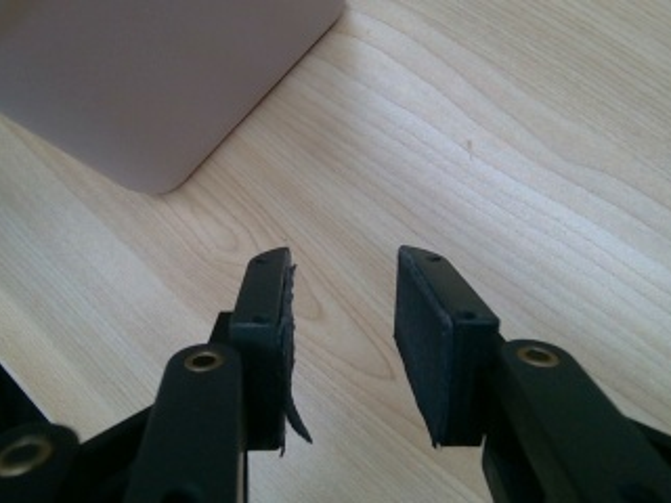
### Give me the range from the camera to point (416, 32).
Estimated at 22.5 cm.

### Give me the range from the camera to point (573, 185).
Estimated at 20.6 cm.

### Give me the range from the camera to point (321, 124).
Estimated at 22.0 cm.

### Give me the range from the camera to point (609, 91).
Estimated at 21.3 cm.

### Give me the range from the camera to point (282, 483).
Estimated at 19.2 cm.

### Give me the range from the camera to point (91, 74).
Estimated at 13.1 cm.

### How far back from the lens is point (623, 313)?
It's roughly 19.5 cm from the lens.

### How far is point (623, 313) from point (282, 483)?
About 16.0 cm.

